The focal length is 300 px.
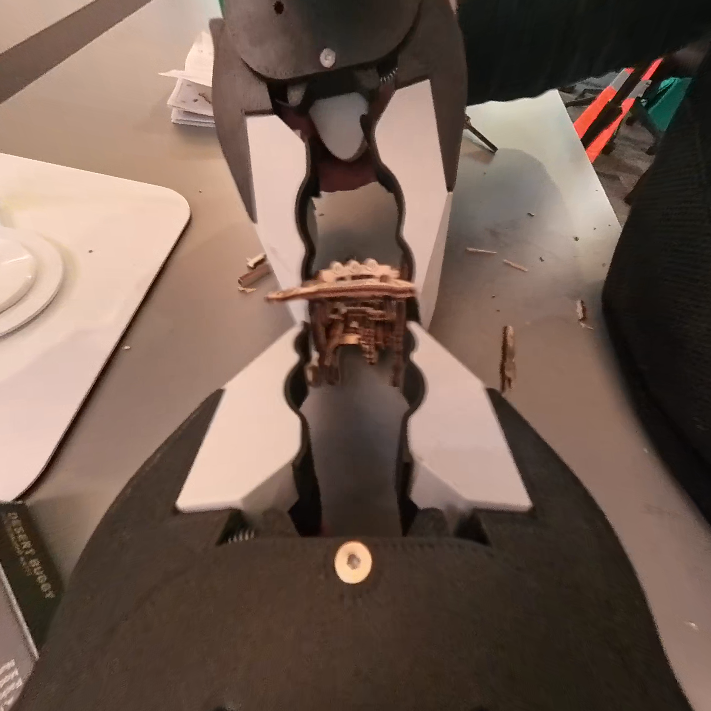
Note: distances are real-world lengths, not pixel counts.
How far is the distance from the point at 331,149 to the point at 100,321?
0.525 ft

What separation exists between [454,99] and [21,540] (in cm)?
24.0

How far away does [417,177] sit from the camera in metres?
0.12

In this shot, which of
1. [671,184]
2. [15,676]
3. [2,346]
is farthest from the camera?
[671,184]

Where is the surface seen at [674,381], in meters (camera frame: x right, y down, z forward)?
(0.186, 0.015, 0.174)

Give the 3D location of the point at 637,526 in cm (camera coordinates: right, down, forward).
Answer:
(15.7, 9.6, 16.7)

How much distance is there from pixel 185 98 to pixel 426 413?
0.36 m

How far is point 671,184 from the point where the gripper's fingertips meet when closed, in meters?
0.21

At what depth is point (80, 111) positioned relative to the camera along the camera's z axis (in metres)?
0.26

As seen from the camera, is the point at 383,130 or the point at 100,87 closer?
the point at 383,130

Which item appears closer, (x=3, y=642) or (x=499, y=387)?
(x=3, y=642)

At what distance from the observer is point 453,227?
0.26m

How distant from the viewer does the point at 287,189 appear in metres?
0.13

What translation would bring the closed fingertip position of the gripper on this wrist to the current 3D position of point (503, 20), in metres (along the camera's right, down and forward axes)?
(0.090, -0.189, 0.030)

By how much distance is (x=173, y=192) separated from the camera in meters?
0.23

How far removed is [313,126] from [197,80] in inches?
8.25

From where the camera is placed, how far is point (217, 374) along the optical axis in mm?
170

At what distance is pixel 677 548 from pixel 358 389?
0.20 meters

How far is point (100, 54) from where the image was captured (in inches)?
11.95

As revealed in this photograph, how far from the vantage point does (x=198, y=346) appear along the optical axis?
177 millimetres

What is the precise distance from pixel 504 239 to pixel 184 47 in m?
0.41

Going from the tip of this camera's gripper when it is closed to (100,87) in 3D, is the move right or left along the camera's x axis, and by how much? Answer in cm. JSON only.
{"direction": "left", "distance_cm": 23.8}

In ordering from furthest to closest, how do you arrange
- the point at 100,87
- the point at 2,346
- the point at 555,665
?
the point at 100,87, the point at 2,346, the point at 555,665

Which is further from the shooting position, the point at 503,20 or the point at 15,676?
the point at 503,20

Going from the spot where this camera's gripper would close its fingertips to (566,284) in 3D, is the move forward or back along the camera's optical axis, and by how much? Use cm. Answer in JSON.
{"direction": "forward", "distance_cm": 10.0}

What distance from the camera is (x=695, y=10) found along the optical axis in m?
0.19

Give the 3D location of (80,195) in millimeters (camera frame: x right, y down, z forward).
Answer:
(-195, -113, 211)
